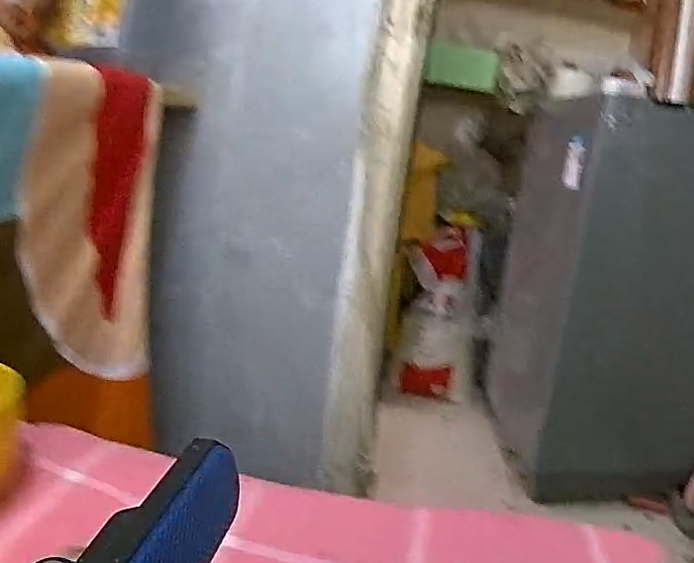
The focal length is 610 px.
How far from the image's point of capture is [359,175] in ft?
2.281

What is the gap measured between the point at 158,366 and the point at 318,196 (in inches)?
12.11

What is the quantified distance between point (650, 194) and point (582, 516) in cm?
67.7

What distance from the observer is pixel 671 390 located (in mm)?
1095

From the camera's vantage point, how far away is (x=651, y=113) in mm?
967

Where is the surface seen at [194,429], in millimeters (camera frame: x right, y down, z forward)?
(-212, 197, 790)

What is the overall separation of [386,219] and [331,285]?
103 millimetres

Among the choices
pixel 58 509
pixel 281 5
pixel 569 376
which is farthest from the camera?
pixel 569 376

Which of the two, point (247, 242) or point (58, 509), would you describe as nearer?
point (58, 509)

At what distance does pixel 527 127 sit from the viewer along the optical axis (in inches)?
59.69

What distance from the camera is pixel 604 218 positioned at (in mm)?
1019

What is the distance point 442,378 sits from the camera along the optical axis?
1.649 metres

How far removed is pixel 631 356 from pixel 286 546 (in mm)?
959

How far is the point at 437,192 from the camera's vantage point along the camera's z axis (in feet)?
5.533

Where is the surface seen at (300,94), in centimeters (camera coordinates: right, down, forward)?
(-5.9, -21.2, 67.8)

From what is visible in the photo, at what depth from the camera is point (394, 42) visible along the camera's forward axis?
664mm

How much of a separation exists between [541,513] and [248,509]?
3.220 feet

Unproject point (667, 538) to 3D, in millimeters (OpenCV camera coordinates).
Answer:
(631, 541, 1040)

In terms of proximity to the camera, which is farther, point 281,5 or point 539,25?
point 539,25

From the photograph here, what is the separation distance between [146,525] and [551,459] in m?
1.195

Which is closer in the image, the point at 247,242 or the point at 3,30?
the point at 3,30

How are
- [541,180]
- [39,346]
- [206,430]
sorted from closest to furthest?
[39,346], [206,430], [541,180]

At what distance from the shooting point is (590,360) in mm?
1088
